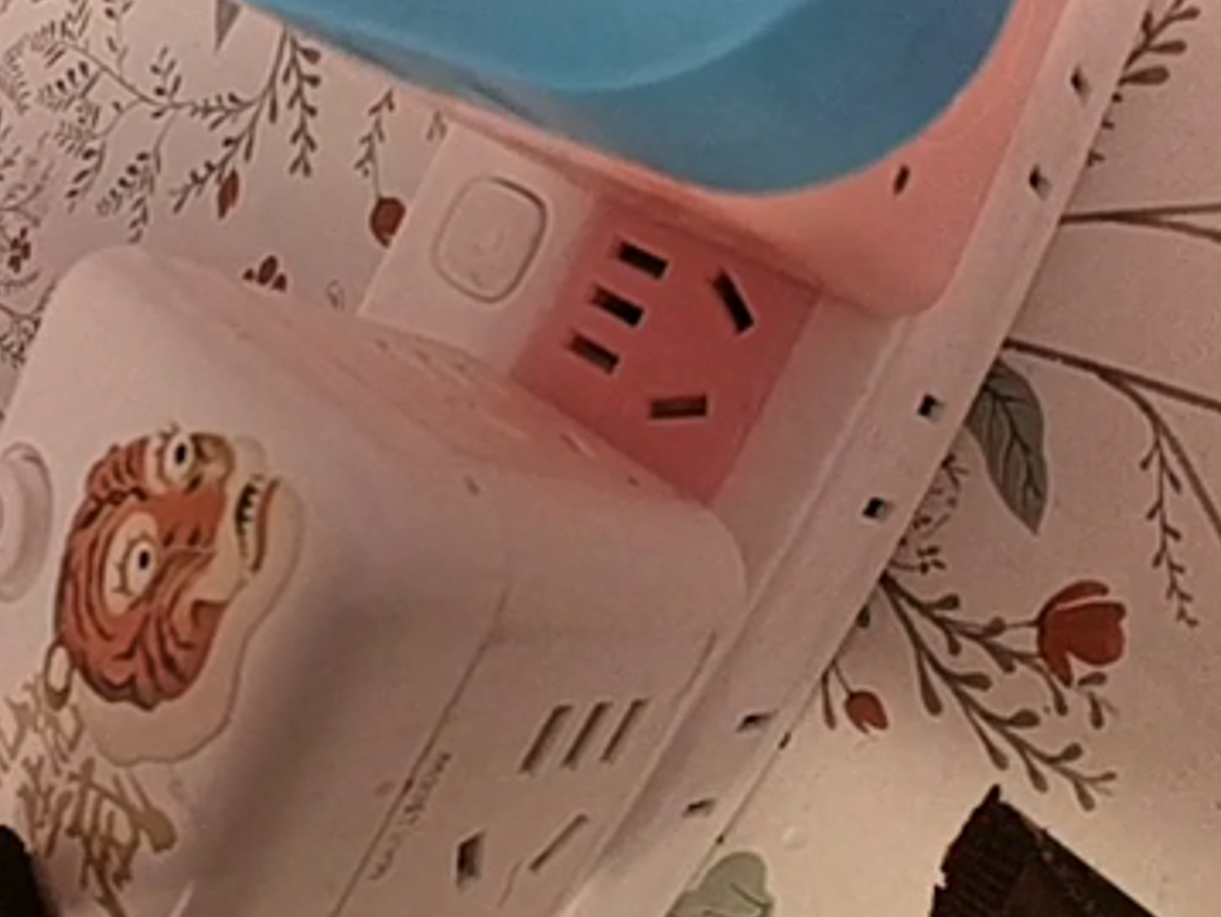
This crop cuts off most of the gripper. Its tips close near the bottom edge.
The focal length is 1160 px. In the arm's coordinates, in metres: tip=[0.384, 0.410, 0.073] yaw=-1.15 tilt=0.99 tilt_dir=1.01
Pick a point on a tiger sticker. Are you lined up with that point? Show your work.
Tiger sticker: at (151, 570)
Where the gripper would land if lowered straight down: (813, 810)
Gap right in the image ≈ -0.010 m
Gap up in the image ≈ 0.029 m
Image right, in the arm's axes = (cos(yaw), sin(yaw)) = (cos(-1.15), sin(-1.15)) = (0.408, -0.913)
Image up, in the arm's axes = (-sin(yaw), cos(yaw)) = (0.913, 0.408)
Move = gap right × image right + gap up × image up = -0.010 × (0.408, -0.913) + 0.029 × (0.913, 0.408) = (0.022, 0.021) m
New position = tip + move = (0.384, 0.410) + (0.022, 0.021) = (0.406, 0.431) m
Length of the move = √(0.022² + 0.021²) = 0.030 m
Lined up (within 0.02 m)? 0.030 ≥ 0.02, so no
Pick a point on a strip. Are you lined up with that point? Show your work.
Strip: at (847, 431)
Where the gripper would land if lowered straight down: (813, 810)
Gap right in the image ≈ 0.024 m
Gap up in the image ≈ 0.043 m
Image right, in the arm's axes = (cos(yaw), sin(yaw)) = (cos(-1.15), sin(-1.15)) = (0.408, -0.913)
Image up, in the arm's axes = (-sin(yaw), cos(yaw)) = (0.913, 0.408)
Move = gap right × image right + gap up × image up = 0.024 × (0.408, -0.913) + 0.043 × (0.913, 0.408) = (0.049, -0.004) m
New position = tip + move = (0.384, 0.410) + (0.049, -0.004) = (0.433, 0.406) m
Length of the move = √(0.049² + (-0.004)²) = 0.049 m
Lined up (within 0.02 m)? 0.049 ≥ 0.02, so no
